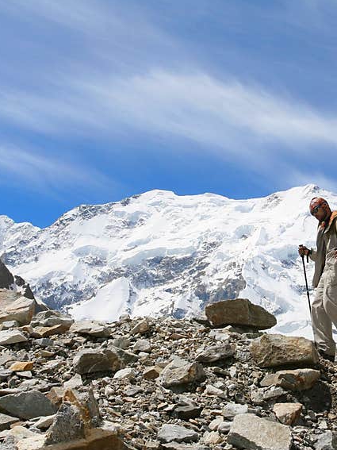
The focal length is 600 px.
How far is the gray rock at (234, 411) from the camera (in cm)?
854.3
